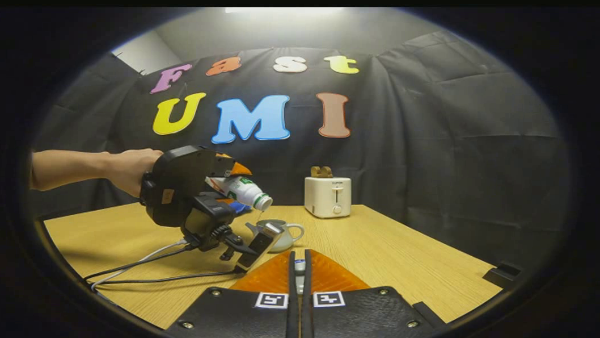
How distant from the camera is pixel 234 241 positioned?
0.19 m

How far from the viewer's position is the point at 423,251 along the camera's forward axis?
0.765ft

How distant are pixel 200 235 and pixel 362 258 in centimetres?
27.0

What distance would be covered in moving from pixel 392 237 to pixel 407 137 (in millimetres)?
586

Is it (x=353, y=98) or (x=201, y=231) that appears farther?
(x=353, y=98)

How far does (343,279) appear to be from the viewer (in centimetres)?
7.9

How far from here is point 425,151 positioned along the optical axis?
1.962ft

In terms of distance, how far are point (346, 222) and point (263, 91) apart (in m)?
0.76

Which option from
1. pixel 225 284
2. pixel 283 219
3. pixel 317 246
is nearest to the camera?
pixel 225 284

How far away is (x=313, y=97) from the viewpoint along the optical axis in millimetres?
791

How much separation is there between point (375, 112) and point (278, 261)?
892mm

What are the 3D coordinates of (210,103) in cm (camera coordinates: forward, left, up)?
(73.1, 44.7, 40.8)

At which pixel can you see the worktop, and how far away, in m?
(377, 249), 0.284 m

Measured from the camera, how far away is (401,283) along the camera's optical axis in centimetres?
15.1

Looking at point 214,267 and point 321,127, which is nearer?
point 214,267

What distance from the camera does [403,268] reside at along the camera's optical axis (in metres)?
0.19

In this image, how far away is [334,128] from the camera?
2.603 ft

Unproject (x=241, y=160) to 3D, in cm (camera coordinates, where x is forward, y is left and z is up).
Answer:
(73.9, 26.0, 4.9)

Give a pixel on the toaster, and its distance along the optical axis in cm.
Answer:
[328,195], 55.5 cm
